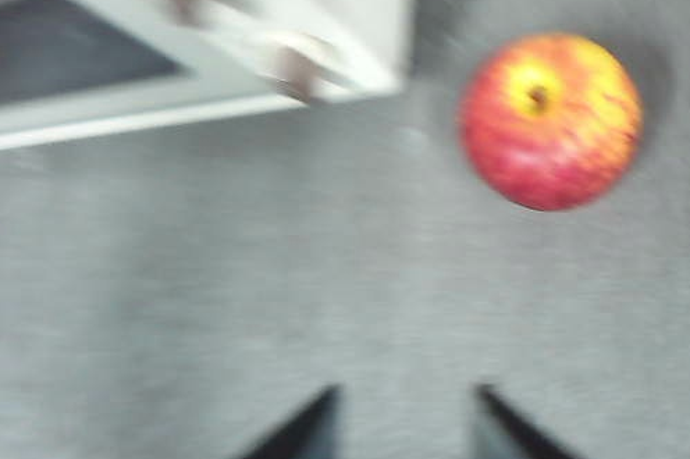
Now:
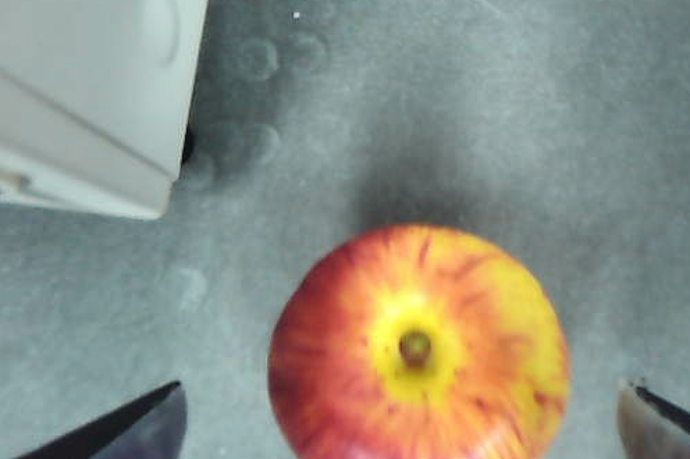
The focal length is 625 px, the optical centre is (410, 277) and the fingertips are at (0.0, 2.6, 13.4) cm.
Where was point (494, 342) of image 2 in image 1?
[577, 75]
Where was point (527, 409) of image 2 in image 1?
[600, 104]
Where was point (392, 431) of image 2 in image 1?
[527, 134]
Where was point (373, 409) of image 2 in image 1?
[515, 126]
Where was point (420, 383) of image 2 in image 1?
[542, 114]
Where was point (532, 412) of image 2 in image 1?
[603, 105]
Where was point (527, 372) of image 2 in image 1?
[597, 84]
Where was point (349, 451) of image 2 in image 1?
[505, 150]
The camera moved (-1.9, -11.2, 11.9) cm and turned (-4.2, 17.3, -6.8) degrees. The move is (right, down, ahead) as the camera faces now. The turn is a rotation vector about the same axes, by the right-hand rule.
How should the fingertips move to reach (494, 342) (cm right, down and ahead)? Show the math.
Same point in image 1: (577, 75)
Lens distortion: small
Corrected for the turn = (577, 75) rotated by (4.2, -17.3, 6.8) degrees = (411, 42)
Shift in y = 42 − 342 = -300 px
Pixels from centre = 42 − 277 = -235 px
Depth = (focal length × move down − pixels from centre × move ahead) ÷ shift = (625 × (-11.2) − (-235) × 11.9) ÷ (-300) = (-7000 − (-2796.5)) ÷ (-300) = -4203.5 ÷ (-300) = 14.0 cm
Right of the camera = (x − centre x) × depth ÷ focal length = (494 − 410) × 14.0 ÷ 625 = 1.9 cm
Down from the camera = (y − centre y) × depth ÷ focal length = (342 − 277) × 14.0 ÷ 625 = 1.5 cm
From the fingertips = (right, down, depth) − fingertips = (1.9, 1.5, 14.0) − (0.0, 2.6, 13.4) = (1.9, -1.1, 0.6) cm
Between the fingers? maybe
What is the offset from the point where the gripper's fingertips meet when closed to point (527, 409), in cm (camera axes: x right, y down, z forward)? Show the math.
Same point in image 1: (600, 104)
Lens distortion: small
Corrected for the turn = (600, 104) rotated by (4.2, -17.3, 6.8) degrees = (429, 75)
Shift in y = 75 − 409 = -334 px
Pixels from centre = 75 − 277 = -202 px
Depth = (focal length × move down − pixels from centre × move ahead) ÷ shift = (625 × (-11.2) − (-202) × 11.9) ÷ (-334) = (-7000 − (-2403.8)) ÷ (-334) = -4596.2 ÷ (-334) = 13.8 cm
Right of the camera = (x − centre x) × depth ÷ focal length = (527 − 410) × 13.8 ÷ 625 = 2.6 cm
Down from the camera = (y − centre y) × depth ÷ focal length = (409 − 277) × 13.8 ÷ 625 = 2.9 cm
From the fingertips = (right, down, depth) − fingertips = (2.6, 2.9, 13.8) − (0.0, 2.6, 13.4) = (2.6, 0.3, 0.4) cm
Between the fingers? maybe
